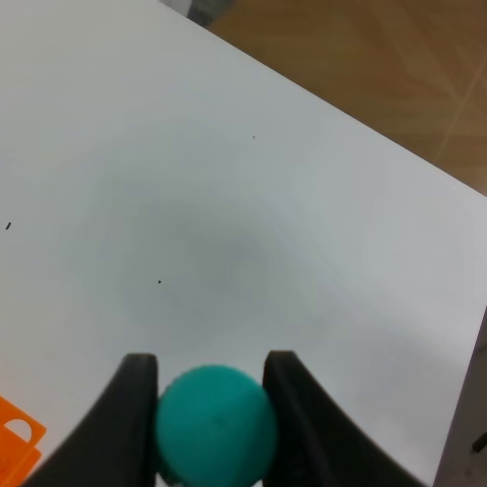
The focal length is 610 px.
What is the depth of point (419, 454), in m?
0.396
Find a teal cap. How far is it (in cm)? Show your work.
Location: (216, 431)
Edge pixels: (156, 426), (276, 426)
Apparent size = 276 - 156 = 120 px
True size ~ 1.9 cm
Depth = focal length * true size / apparent size = 610 * 1.9 / 120 = 9.7 cm
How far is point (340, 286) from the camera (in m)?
0.459
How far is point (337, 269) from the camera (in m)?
0.468
